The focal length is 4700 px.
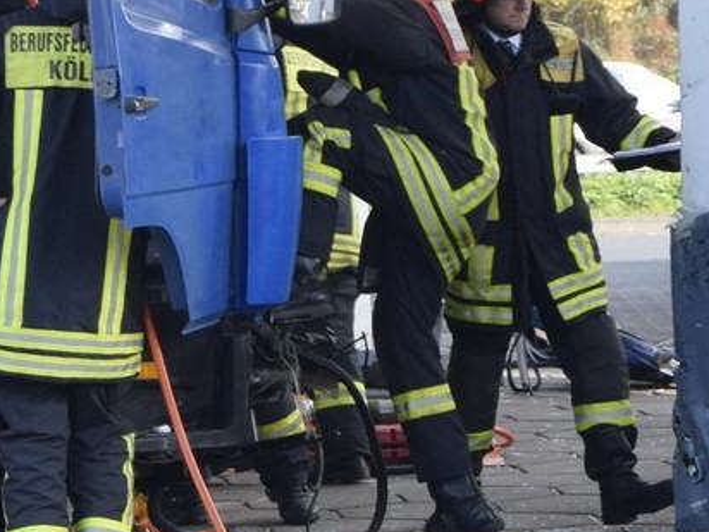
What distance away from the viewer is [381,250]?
13.8m

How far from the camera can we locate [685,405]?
12.8m

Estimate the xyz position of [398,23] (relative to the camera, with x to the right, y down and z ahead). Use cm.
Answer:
(13, -69, 1338)

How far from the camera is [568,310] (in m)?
13.9

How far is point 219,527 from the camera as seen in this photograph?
37.2 feet

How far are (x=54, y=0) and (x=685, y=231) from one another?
241 centimetres

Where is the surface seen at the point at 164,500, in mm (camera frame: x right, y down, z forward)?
(-567, 698, 14011)

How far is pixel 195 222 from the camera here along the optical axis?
11.3 meters

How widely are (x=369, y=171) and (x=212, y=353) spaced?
4.84 feet

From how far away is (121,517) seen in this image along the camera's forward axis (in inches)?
456

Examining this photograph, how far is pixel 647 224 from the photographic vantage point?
136 ft

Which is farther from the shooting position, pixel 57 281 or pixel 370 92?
pixel 370 92

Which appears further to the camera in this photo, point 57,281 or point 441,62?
point 441,62

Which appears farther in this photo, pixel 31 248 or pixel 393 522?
pixel 393 522

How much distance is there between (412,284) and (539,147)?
0.70 meters

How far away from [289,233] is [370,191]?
1.85 metres

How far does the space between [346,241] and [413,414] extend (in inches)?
73.9

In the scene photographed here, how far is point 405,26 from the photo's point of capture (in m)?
13.4

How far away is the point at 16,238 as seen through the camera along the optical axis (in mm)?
11167

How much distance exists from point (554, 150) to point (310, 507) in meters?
1.30

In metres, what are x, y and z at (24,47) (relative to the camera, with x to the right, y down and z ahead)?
(-0.79, -0.52, 11.18)
